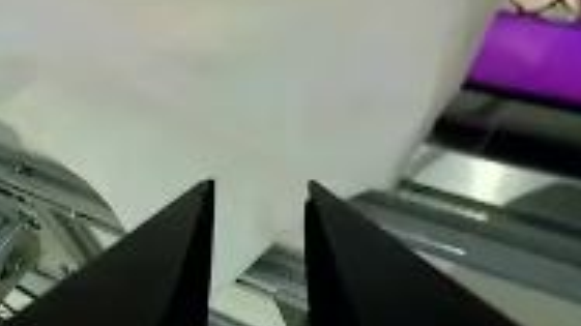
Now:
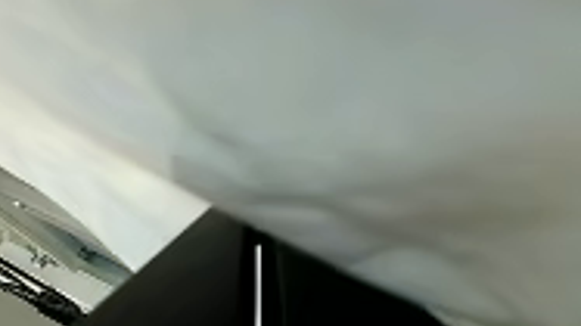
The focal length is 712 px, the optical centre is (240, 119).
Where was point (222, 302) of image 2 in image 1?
on the gripper
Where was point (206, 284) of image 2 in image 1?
on the gripper
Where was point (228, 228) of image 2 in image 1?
on the gripper
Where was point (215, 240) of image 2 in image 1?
on the gripper
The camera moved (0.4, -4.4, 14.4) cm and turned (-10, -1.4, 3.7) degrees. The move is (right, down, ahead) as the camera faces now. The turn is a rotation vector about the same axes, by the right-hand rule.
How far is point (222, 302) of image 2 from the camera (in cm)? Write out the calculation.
Same point in image 1: it moves with the camera, so can't triangulate
Depth ≈ 10.8 cm
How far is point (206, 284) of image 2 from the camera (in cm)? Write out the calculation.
Same point in image 1: it moves with the camera, so can't triangulate
Depth ≈ 11.2 cm
